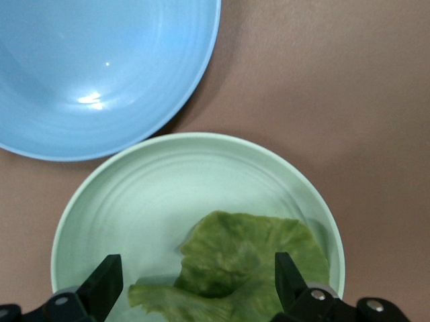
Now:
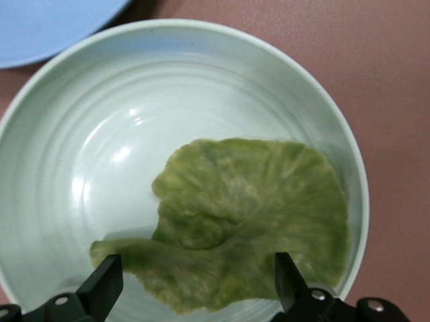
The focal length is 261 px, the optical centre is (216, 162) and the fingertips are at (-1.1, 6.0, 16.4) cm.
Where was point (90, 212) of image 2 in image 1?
[127, 261]
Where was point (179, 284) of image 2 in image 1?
out of view
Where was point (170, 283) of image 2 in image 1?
out of view
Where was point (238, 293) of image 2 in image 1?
out of view
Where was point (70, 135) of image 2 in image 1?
[116, 201]
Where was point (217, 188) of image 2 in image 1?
[229, 249]
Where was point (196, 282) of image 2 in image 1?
out of view
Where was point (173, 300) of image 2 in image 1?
out of view
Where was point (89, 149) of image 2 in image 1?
[130, 212]
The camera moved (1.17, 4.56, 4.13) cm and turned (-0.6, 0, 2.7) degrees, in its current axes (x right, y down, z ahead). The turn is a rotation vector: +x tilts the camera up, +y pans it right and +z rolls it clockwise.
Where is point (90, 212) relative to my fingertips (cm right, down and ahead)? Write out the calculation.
Match in image 1: (127, 261)
Lens distortion: small
Corrected for the turn = (127, 261) rotated by (0.6, 0, -2.7) degrees = (132, 262)
Disparity in y = 262 − 212 = 50 px
Pixels from centre = 262 − 162 = 100 px
Depth = (focal length × move down − pixels from centre × move ahead) ÷ disparity = (261 × 4.56 − 100 × 4.13) ÷ 50 = (1190.16 − 413) ÷ 50 = 777.16 ÷ 50 = 15.5 cm
Right of the camera ≈ -7.6 cm
Down from the camera ≈ 3.1 cm
Offset = (right, down, depth) − fingertips = (-7.6, 3.1, 15.5) − (-1.1, 6.0, 16.4) = (-6.5, -2.9, -0.9) cm
Is that point where the fingertips would close? no
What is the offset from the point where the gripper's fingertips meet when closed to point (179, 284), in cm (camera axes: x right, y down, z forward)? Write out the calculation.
Match in image 1: out of view, so can't triangulate
Depth by eye ≈ 14.5 cm
Right of the camera = (x − centre x) × depth ÷ focal length = (179 − 216) × 14.5 ÷ 261 = -2.1 cm
Down from the camera = (y − centre y) × depth ÷ focal length = (284 − 162) × 14.5 ÷ 261 = 6.8 cm
Offset = (right, down, depth) − fingertips = (-2.1, 6.8, 14.5) − (-1.1, 6.0, 16.4) = (-1.0, 0.8, -1.9) cm
Is that point where the fingertips would close? yes
